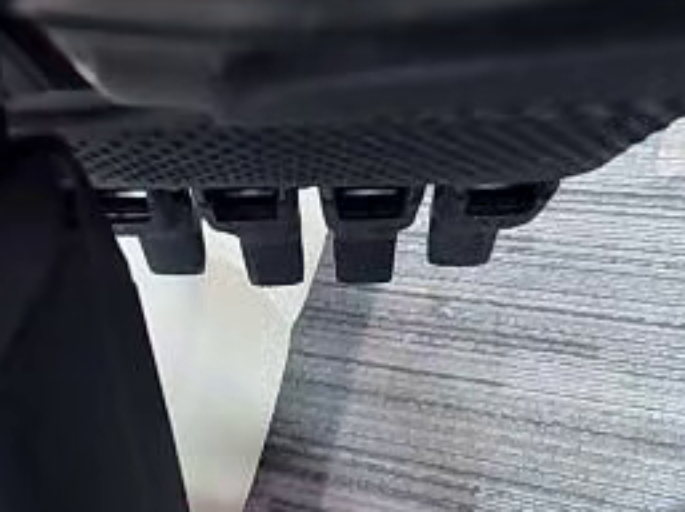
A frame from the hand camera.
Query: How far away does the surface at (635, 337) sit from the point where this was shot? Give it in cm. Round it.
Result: Looks like 56 cm.
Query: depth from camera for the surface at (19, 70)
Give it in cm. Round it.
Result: That's 6 cm.
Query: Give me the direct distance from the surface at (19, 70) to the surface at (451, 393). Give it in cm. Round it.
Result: Best guess: 54 cm.
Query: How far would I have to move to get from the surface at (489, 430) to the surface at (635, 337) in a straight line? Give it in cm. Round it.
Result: Close to 12 cm.
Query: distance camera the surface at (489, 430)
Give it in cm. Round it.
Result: It's 56 cm away.
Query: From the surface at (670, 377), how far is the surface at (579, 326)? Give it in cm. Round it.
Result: My estimate is 7 cm.
